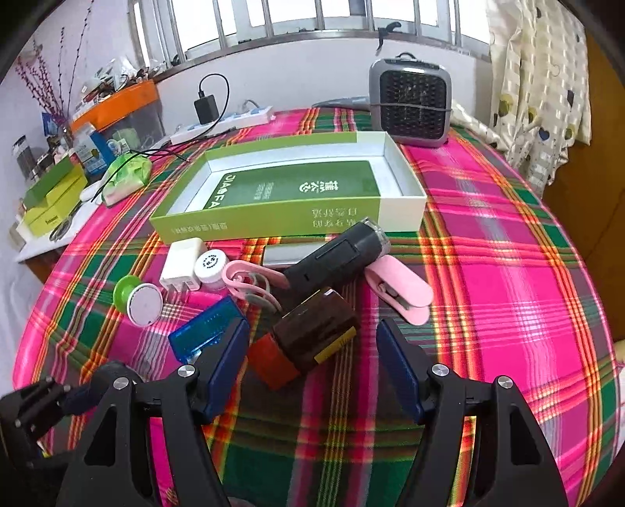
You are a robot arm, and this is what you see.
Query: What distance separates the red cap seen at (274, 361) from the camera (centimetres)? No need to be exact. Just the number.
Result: 11
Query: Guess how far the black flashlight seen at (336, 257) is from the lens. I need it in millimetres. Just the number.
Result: 142
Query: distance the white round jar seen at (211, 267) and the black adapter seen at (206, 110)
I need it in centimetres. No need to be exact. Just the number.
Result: 47
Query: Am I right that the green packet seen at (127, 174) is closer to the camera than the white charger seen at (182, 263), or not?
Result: nope
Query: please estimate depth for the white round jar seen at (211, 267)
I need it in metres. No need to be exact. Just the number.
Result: 0.16
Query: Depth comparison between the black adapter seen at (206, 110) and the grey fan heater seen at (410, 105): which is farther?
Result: black adapter
